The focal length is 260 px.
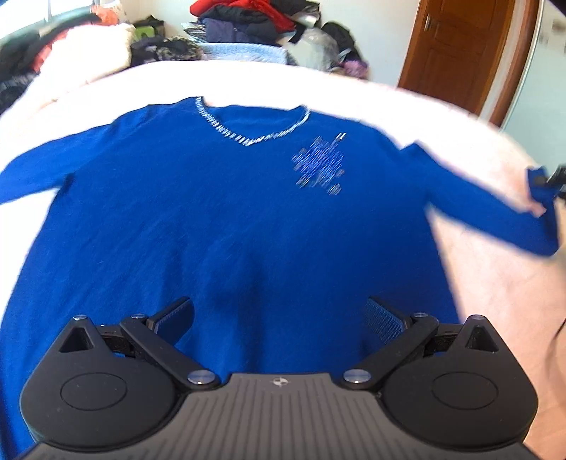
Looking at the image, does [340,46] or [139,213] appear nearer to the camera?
[139,213]

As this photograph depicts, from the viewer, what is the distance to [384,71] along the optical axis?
1.841m

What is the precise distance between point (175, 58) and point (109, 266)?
2.278 ft

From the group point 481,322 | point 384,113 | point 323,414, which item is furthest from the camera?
point 384,113

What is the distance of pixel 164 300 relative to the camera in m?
0.168

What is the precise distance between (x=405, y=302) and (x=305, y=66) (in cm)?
179.3

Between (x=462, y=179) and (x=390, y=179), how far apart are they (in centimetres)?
15.3

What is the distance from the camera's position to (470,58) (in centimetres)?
147.1

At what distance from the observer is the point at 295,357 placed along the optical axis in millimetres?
155

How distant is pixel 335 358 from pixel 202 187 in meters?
0.190

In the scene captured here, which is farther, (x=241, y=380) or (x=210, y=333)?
(x=210, y=333)

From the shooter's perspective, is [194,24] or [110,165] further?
[194,24]

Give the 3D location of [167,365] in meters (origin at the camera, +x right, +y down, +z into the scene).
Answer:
(-0.032, 0.037, 0.065)

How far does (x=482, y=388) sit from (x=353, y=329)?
0.436ft

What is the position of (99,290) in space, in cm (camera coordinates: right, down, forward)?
(-13.6, 4.2, 16.2)

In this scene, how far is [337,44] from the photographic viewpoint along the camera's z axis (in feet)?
5.028

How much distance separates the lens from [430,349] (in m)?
0.084

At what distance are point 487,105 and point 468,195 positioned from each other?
249.1 cm

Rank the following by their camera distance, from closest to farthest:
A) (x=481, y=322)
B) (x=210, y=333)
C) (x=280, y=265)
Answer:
(x=481, y=322)
(x=210, y=333)
(x=280, y=265)

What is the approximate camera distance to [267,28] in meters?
1.275

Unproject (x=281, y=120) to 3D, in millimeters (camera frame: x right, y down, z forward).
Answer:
(1, -164, 357)

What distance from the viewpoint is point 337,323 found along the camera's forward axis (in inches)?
6.85

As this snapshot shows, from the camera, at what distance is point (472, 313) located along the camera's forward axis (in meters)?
0.193
